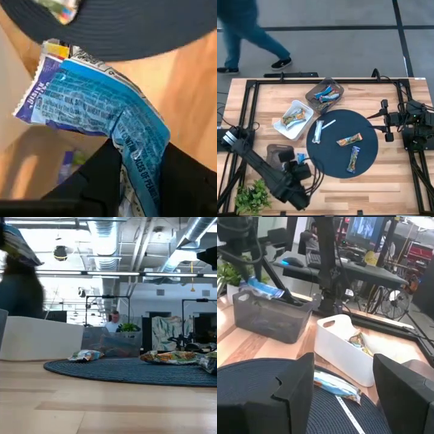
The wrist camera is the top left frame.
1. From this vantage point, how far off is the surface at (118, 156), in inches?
About 3.4 in.
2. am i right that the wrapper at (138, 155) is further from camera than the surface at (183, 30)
No.
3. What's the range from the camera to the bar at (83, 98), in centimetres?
About 9.9 cm.
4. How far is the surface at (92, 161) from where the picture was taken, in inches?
About 3.2 in.
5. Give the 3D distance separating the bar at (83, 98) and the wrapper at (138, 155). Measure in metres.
About 0.029 m.
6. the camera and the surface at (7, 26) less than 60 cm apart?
Yes.
